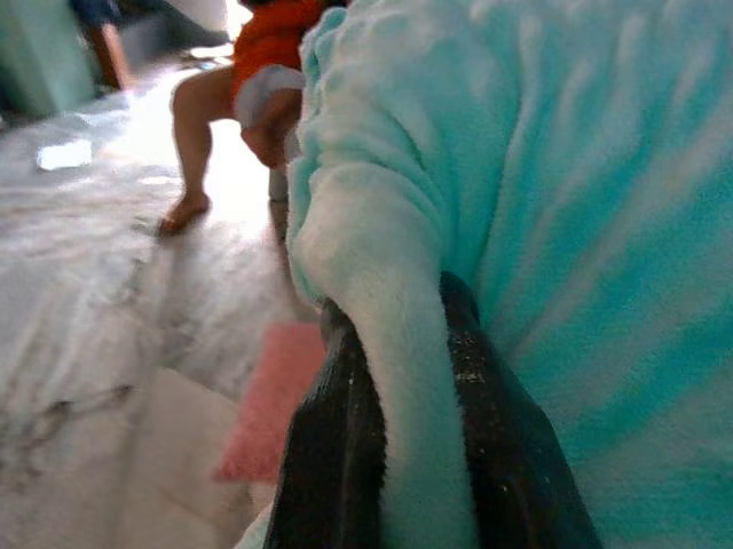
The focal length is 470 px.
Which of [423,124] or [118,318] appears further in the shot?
[118,318]

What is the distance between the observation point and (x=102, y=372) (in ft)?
3.32

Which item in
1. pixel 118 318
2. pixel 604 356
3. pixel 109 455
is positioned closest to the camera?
pixel 604 356

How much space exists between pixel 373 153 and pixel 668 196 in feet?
0.20

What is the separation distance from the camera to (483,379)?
61mm

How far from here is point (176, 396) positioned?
97.1 cm

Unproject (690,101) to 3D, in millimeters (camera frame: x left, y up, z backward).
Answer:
(-68, 37, -99)

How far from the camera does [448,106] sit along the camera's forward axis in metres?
0.11

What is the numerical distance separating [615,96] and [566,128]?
13 millimetres

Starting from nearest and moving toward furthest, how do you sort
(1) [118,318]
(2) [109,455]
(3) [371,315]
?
(3) [371,315] < (2) [109,455] < (1) [118,318]

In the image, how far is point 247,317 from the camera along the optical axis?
3.717 feet

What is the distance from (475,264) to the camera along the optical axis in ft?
0.33

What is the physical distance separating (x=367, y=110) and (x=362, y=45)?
3.0cm

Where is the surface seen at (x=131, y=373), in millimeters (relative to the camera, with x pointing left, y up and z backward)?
(519, -218, -1011)

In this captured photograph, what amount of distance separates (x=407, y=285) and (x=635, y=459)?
1.91 inches

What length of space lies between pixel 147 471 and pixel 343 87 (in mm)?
947

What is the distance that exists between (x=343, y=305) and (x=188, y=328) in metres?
1.13

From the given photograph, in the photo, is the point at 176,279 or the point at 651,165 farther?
the point at 176,279

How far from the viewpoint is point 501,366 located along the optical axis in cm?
6.4

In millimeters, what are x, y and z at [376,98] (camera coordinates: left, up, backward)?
(-2, 41, -110)

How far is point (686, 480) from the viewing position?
0.234 feet

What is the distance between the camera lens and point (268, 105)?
3.433ft

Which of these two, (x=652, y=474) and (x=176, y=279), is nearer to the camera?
(x=652, y=474)
